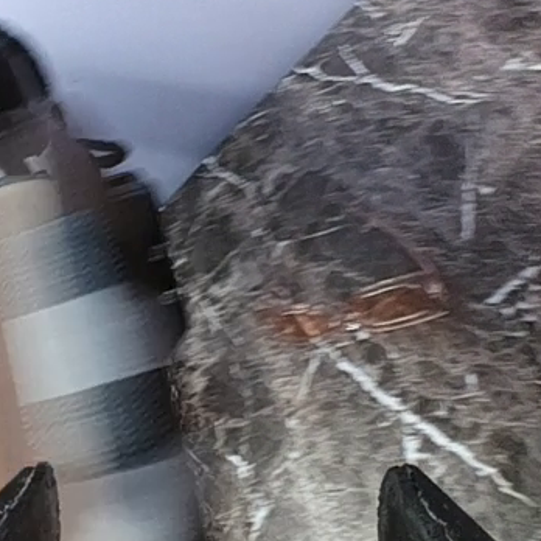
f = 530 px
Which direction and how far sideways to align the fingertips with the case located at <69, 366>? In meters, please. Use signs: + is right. -0.043
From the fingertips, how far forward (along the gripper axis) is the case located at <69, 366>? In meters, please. 0.053
